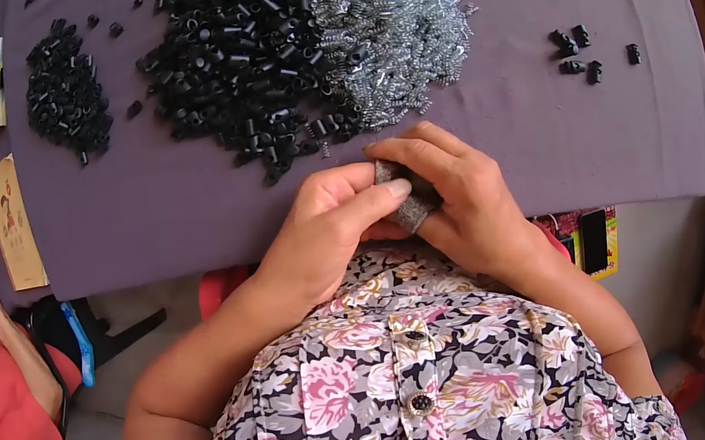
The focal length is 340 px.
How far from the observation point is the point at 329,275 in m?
0.210

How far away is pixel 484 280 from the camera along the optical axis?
0.271 meters

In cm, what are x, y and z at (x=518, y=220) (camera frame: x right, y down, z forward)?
(11.7, -0.3, 22.1)

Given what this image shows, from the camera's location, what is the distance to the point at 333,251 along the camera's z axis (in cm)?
20.5

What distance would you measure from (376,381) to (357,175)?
133mm

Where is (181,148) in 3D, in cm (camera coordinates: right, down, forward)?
(-15.7, -7.1, 28.6)

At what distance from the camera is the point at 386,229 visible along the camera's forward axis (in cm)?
27.9

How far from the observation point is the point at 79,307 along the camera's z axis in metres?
0.647

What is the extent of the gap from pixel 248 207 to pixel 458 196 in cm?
18.2

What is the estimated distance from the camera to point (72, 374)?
536 mm

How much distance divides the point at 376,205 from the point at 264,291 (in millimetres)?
91

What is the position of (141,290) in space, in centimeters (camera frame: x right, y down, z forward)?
(-74.1, 22.8, 102.0)

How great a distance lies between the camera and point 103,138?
27.4cm

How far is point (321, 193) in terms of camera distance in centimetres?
22.3

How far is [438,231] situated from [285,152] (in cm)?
13.2

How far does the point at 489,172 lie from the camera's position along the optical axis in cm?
20.4
